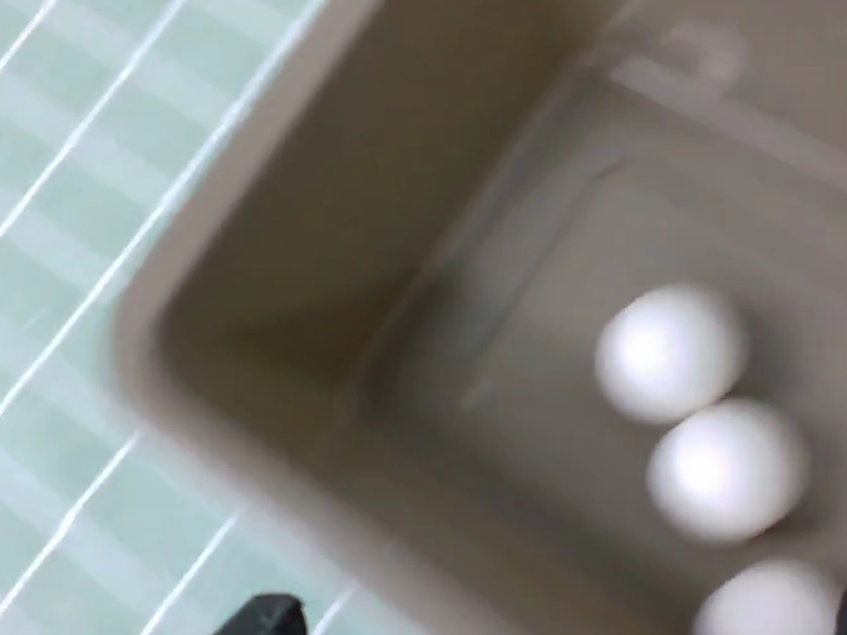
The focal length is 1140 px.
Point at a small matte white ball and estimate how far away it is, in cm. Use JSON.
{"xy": [769, 616], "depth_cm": 31.8}
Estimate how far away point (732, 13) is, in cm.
33.7
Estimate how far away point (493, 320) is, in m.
0.385
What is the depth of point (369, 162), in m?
0.349
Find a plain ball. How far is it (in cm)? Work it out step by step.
Pixel: (674, 343)
Edges: (601, 387), (739, 318)
Apparent span = √((739 − 601)² + (387 − 318)²) = 154 px
Actual span ≈ 4.7 cm
Depth = focal length × actual span / apparent span = 1140 × 4.7 / 154 = 34.8 cm
